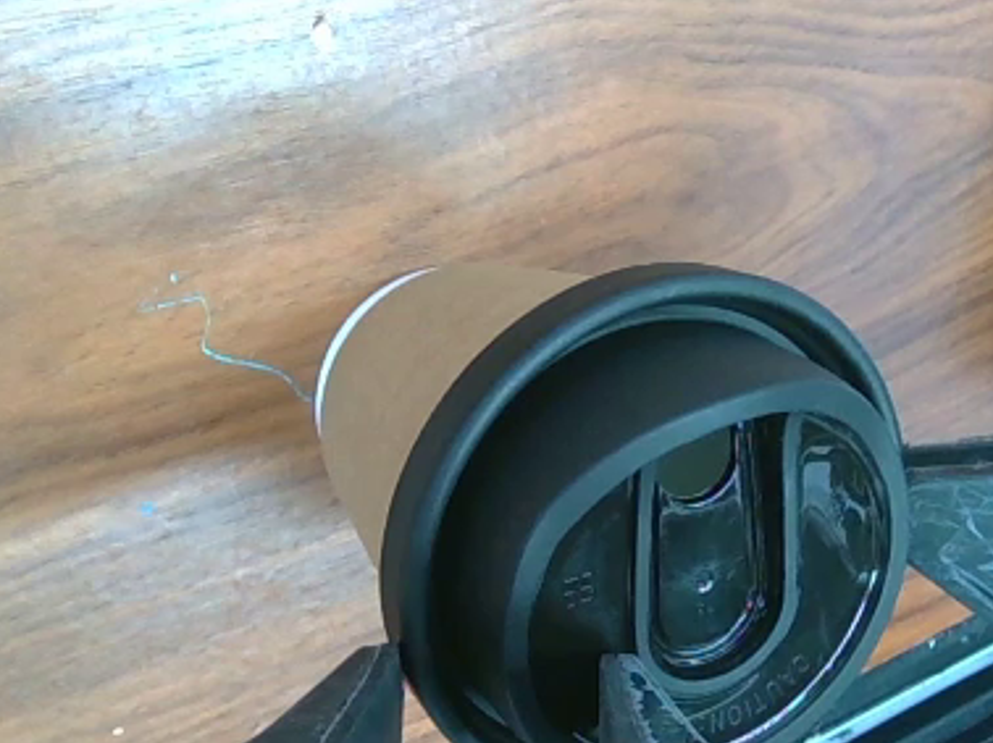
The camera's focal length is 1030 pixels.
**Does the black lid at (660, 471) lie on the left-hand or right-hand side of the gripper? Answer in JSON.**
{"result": "right"}

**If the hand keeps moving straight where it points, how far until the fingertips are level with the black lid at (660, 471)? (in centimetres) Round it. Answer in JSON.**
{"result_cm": 2}

